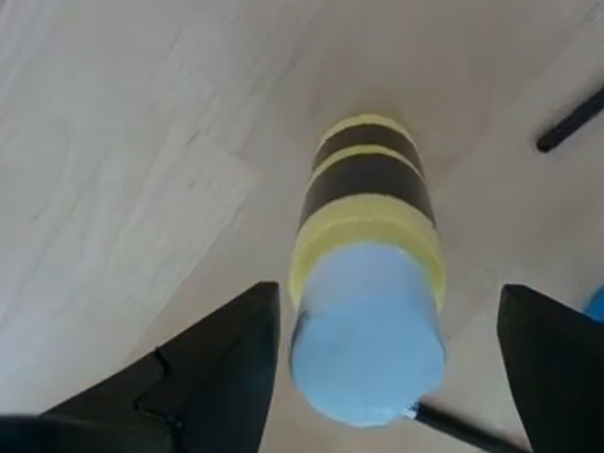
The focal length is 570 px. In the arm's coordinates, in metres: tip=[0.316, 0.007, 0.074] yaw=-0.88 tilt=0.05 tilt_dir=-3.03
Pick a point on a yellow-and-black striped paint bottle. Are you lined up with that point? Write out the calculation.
Yellow-and-black striped paint bottle: pixel (366, 263)
Where the gripper would land: (388, 307)
Error right in the image ≈ -0.005 m
Error up in the image ≈ 0.012 m
Image right, in the arm's axes = (cos(yaw), sin(yaw)) = (cos(-0.88), sin(-0.88)) = (0.637, -0.771)
Image up, in the arm's axes = (-sin(yaw), cos(yaw)) = (0.771, 0.637)
Move = error right × image right + error up × image up = -0.005 × (0.637, -0.771) + 0.012 × (0.771, 0.637) = (0.006, 0.011) m
Goal = tip + move = (0.316, 0.007) + (0.006, 0.011) = (0.322, 0.018) m
Length of the move = √(0.006² + 0.011²) = 0.013 m
Lined up (within 0.02 m)? 0.013 < 0.02, so yes
